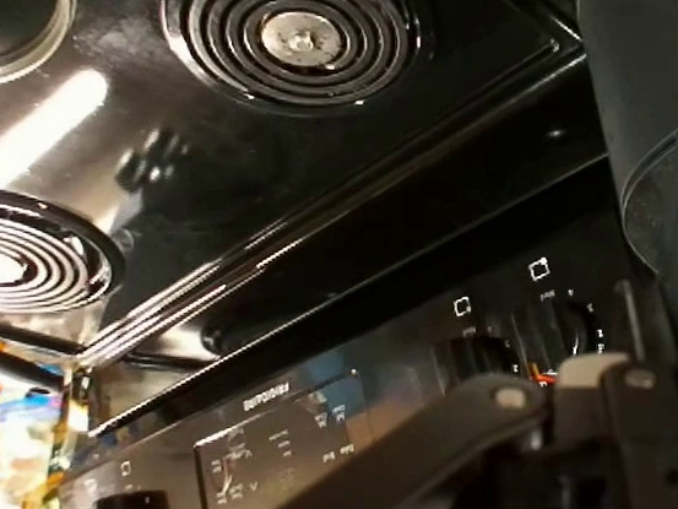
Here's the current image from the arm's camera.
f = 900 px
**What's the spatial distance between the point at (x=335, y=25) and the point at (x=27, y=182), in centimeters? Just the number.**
34.3

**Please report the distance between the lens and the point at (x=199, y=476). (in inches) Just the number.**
34.8

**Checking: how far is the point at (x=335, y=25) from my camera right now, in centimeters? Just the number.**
64.1

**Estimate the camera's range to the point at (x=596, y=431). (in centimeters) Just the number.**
11.5

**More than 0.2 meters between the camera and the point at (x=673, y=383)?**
no

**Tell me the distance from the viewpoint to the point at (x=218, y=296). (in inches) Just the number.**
38.5

